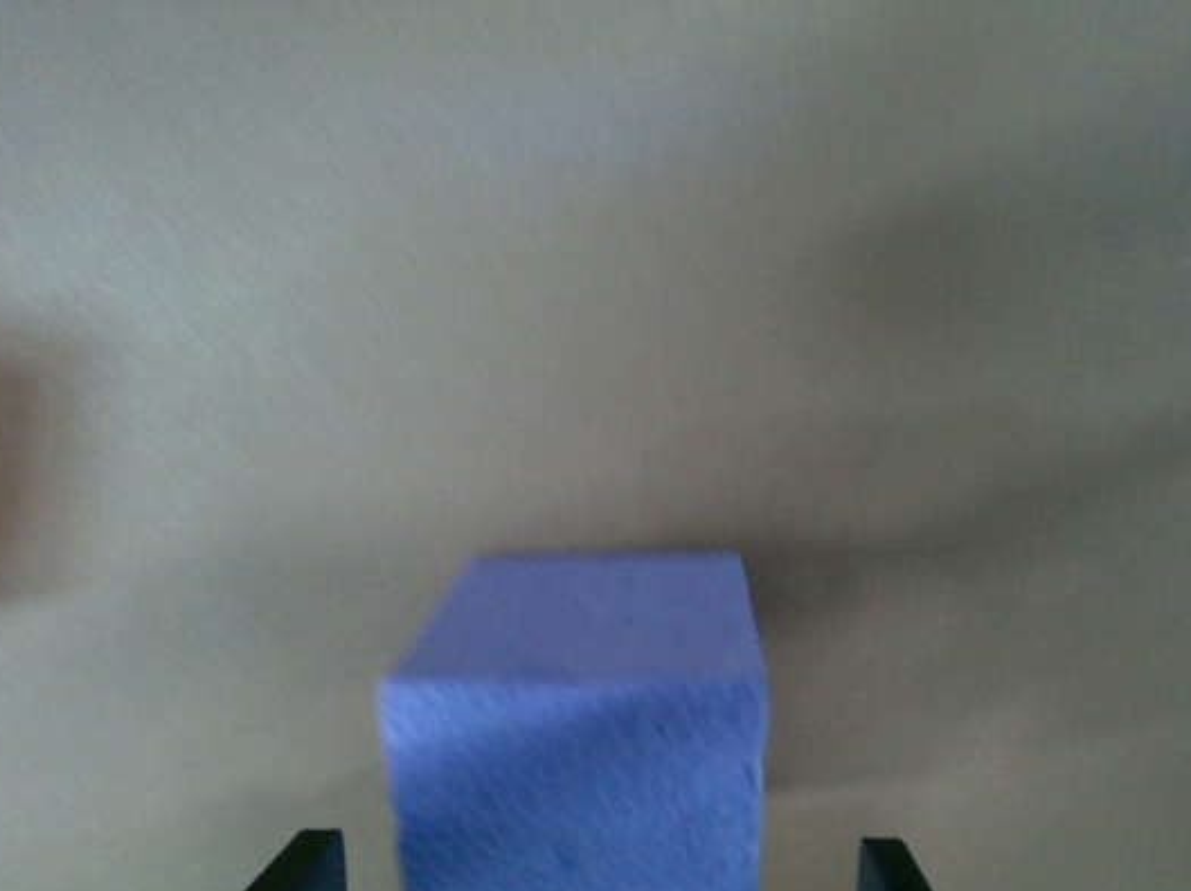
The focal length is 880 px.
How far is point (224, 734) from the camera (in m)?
0.20
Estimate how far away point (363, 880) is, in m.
0.21
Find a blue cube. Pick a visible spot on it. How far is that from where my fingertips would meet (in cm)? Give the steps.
Where the fingertips would meet: pixel (603, 879), depth ≈ 16.4 cm
Blue cube: pixel (572, 714), depth ≈ 12.7 cm
Ahead = object depth − fingertip depth = 12.7 − 16.4 = -3.7 cm
Right of the fingertips ≈ -0.2 cm
Down from the fingertips ≈ -3.8 cm
Total distance = √(ahead² + right² + down²) = √((-3.7)² + (-0.2)² + (-3.8)²) = 5.3 cm
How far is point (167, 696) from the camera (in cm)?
19.6
